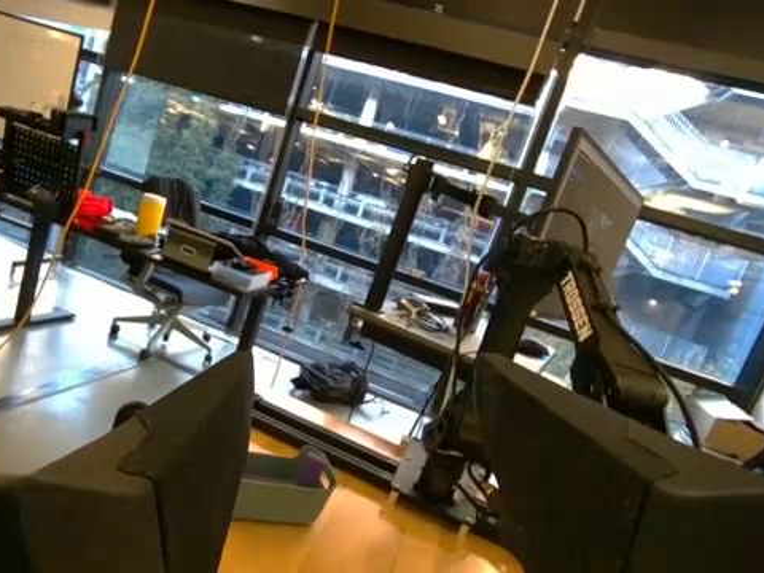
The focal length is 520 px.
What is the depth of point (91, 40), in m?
3.731
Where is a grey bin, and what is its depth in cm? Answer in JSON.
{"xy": [276, 500], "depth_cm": 60.6}
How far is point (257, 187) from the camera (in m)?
3.783
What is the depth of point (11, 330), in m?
2.820
